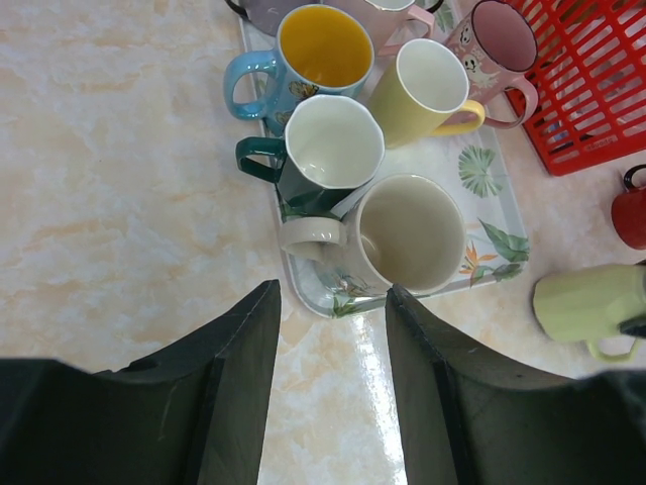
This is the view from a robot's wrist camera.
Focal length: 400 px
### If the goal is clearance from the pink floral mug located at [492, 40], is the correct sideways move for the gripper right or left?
left

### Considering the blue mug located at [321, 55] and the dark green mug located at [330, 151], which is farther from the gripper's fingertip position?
the blue mug

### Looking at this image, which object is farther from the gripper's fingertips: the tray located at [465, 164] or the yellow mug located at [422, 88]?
the tray

